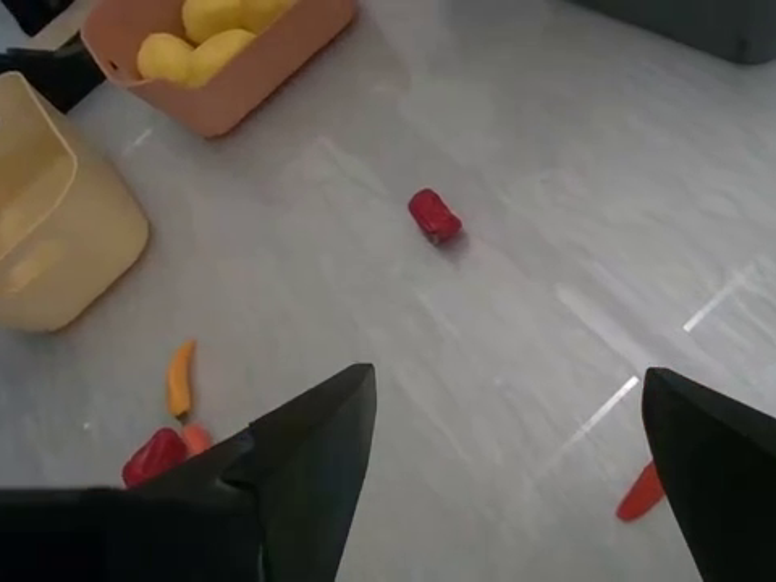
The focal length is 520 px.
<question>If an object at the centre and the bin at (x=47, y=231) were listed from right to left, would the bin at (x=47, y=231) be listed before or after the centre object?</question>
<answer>After</answer>
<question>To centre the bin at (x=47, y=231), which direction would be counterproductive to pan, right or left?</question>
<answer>Right</answer>
